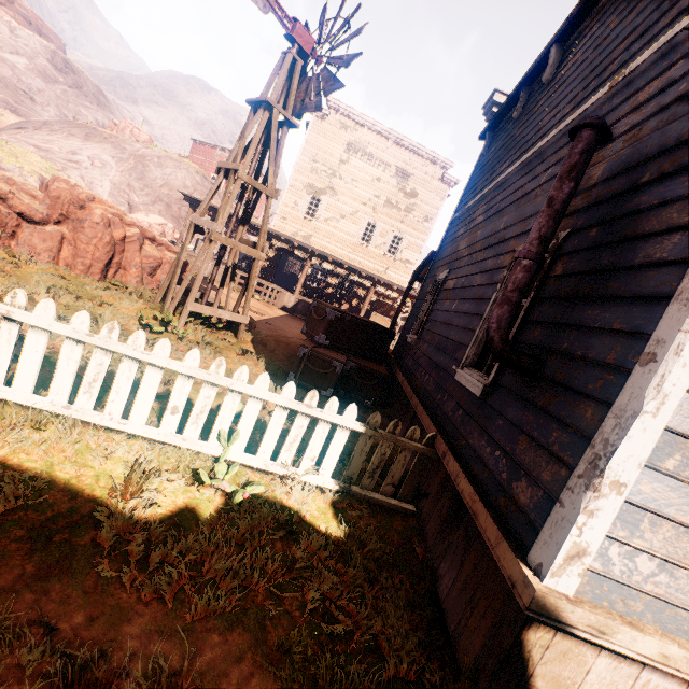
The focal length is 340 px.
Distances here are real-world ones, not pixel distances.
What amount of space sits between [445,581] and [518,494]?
4.08 feet

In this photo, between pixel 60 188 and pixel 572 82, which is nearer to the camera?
pixel 572 82

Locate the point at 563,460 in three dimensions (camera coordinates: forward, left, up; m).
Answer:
(2.08, -1.32, -0.70)

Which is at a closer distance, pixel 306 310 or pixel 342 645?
pixel 342 645

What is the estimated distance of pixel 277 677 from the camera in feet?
6.37

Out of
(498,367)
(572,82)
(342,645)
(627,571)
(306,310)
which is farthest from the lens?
(306,310)

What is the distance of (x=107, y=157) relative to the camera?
30219 mm

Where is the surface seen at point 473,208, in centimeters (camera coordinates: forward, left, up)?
(735, -274, 290)

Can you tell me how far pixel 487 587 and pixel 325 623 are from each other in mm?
1172

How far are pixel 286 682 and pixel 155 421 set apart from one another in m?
2.76

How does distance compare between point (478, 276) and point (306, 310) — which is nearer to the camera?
point (478, 276)

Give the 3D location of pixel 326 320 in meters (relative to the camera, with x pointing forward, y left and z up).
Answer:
(7.60, 0.39, 0.53)

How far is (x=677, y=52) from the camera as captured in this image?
2643 millimetres

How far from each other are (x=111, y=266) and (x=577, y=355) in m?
10.4

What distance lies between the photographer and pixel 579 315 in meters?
2.49

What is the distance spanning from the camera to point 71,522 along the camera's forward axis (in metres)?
2.39

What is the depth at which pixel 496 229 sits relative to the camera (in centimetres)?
513

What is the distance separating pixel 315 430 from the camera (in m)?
3.73

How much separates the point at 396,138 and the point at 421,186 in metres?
3.37

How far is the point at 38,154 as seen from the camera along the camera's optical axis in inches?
1062

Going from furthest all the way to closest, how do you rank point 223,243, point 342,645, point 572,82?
point 223,243
point 572,82
point 342,645

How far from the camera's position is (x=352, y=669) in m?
1.98

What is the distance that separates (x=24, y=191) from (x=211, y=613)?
10351 millimetres
